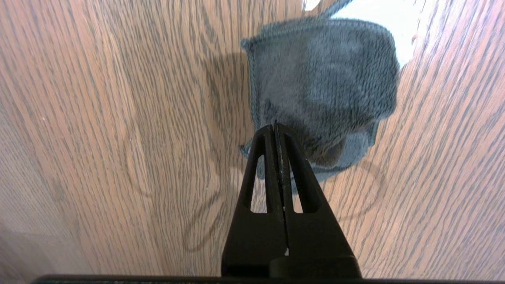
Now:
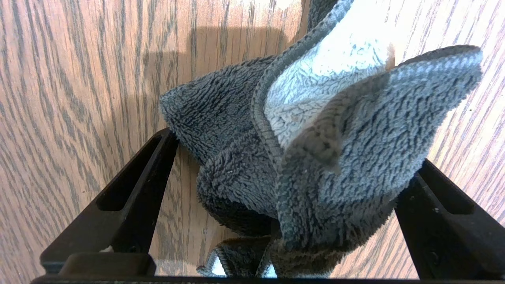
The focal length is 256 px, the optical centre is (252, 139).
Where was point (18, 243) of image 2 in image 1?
[181, 128]
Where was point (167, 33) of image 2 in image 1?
out of view
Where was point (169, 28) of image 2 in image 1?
out of view
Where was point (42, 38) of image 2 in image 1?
out of view
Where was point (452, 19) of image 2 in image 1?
out of view
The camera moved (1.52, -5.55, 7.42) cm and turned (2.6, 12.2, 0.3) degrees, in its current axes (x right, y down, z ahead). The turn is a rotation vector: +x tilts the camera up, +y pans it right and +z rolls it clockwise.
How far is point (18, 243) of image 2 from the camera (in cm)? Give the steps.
In image 1: (181, 128)
Lens distortion: small
Corrected for the turn = (181, 128) rotated by (-2.6, -12.2, -0.3) degrees = (118, 140)
Parallax in y = 140 - 243 = -103 px
Pixels from centre = 140 - 139 = 1 px
Depth = (focal length × move down - pixels from centre × move ahead) / parallax = (256 × (-5.55) - 1 × 7.42) / (-103) = (-1420.8 - 7.42) / (-103) = -1428.22 / (-103) = 13.9 cm
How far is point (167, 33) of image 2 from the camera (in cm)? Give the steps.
In image 1: out of view, so can't triangulate
Depth by eye ≈ 9.7 cm
